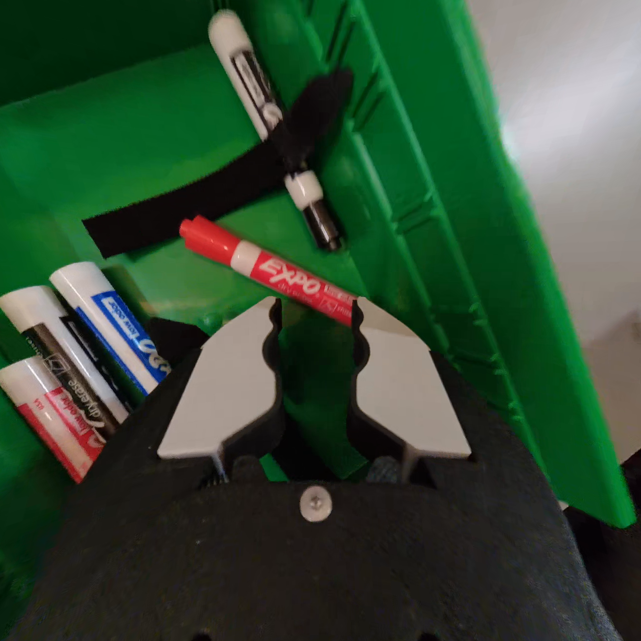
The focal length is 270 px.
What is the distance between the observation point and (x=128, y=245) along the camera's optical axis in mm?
135

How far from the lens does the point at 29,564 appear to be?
0.103 metres

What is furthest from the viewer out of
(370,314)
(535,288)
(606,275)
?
(606,275)

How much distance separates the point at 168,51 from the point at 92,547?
204 millimetres

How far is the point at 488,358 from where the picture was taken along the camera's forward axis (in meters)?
0.113

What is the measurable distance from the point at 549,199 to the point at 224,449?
27.7 cm

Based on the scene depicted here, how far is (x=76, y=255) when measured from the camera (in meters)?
0.137

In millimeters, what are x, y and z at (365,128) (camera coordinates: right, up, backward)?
(19, 81, -113)

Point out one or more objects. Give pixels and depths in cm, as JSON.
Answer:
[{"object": "black hook-and-loop strap", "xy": [180, 215], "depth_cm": 14.3}, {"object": "green bin", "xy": [433, 173], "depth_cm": 9.5}, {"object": "capped red marker", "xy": [263, 267], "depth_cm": 14.2}, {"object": "uncapped black marker", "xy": [242, 65], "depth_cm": 13.4}, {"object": "blue marker", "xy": [111, 322], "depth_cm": 12.5}]

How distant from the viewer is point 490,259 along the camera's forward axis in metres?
0.093

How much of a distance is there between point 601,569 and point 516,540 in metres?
0.333

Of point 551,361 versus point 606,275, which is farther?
point 606,275

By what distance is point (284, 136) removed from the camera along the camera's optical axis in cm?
13.3

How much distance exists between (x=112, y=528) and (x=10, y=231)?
0.522 feet

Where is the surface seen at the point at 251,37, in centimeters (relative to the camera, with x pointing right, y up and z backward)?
(-3.7, 15.2, -14.5)

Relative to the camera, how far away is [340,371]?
175 mm

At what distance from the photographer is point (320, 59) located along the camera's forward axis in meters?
0.112

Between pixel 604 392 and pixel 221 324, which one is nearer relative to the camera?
pixel 221 324
